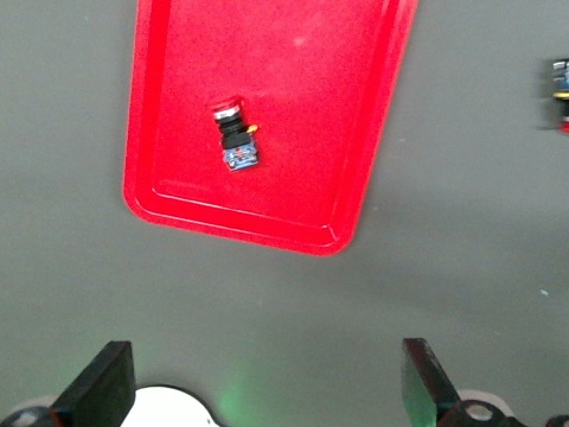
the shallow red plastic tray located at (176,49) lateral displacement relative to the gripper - 12.2 cm to the left
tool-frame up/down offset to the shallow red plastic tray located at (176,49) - 19.0 cm up
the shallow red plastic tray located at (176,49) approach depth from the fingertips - 34.4 cm
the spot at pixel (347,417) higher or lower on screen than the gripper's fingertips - lower
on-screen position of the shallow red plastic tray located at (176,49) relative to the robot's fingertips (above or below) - above
